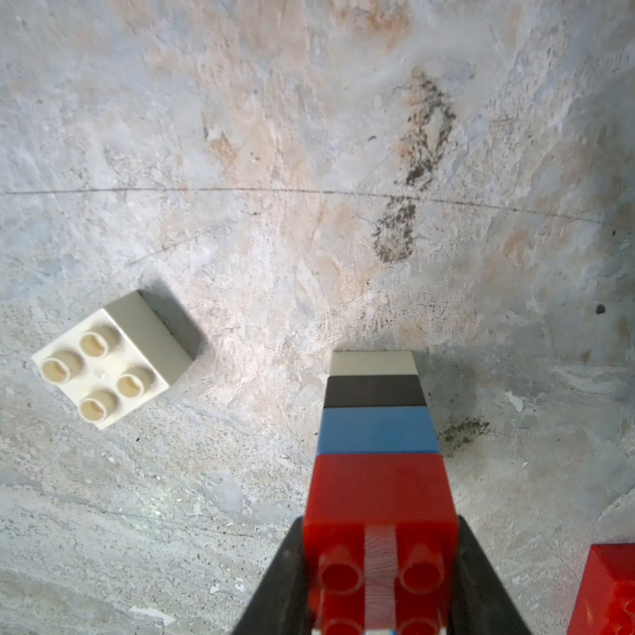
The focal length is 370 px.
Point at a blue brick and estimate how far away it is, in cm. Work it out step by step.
Location: (354, 428)
Endpoints: (319, 430), (434, 429)
Size in the image = √((434 − 319)² + (430 − 429)²) = 115 px
Actual size ≈ 3.1 cm
Distance from the camera = focal length × actual size / size in the image = 370 × 3.1 / 115 = 10.0 cm
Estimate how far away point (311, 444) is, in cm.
16.0
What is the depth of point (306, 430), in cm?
15.8
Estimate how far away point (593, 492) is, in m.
0.177
